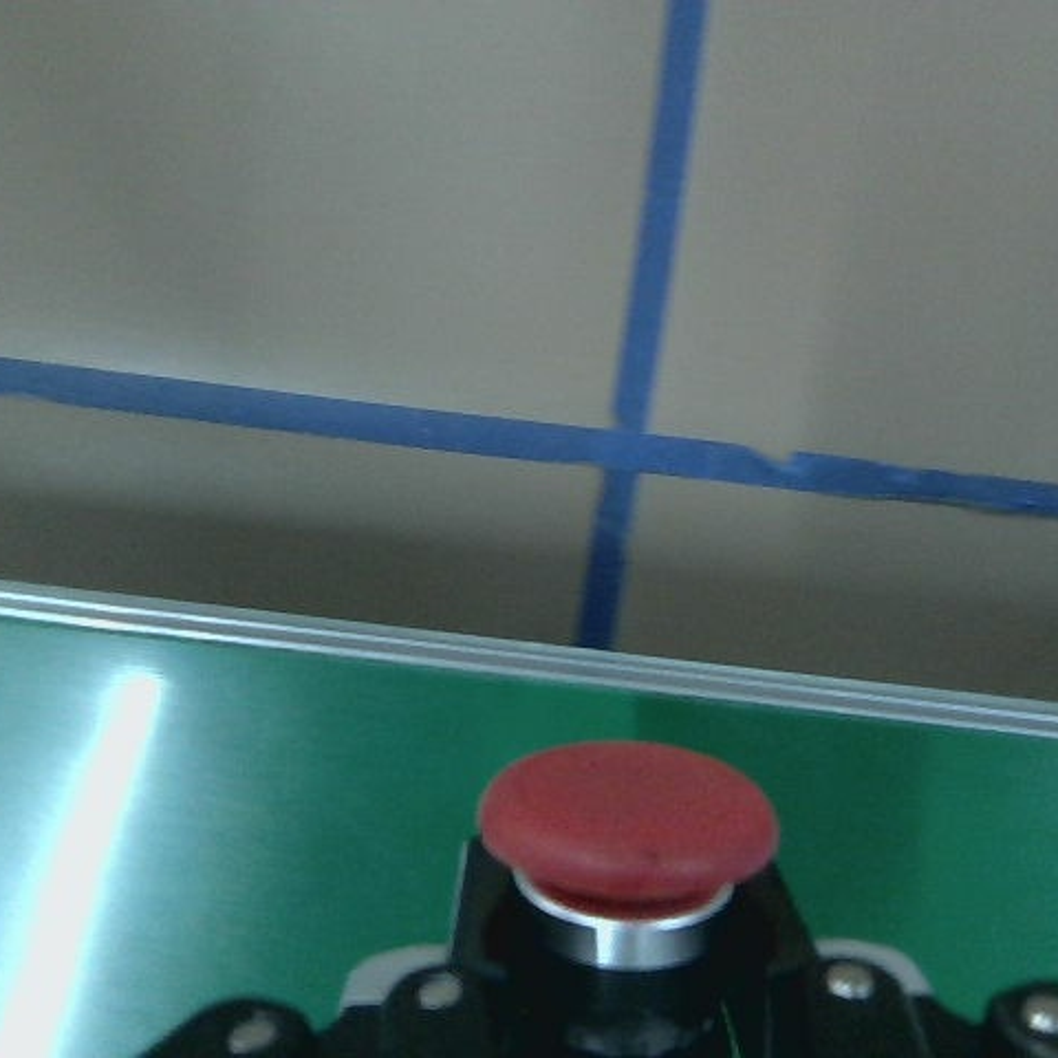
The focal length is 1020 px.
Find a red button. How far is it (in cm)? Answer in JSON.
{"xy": [627, 821], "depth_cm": 13.8}
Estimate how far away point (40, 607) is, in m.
0.201
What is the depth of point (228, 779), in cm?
20.3
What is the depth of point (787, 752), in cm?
19.8
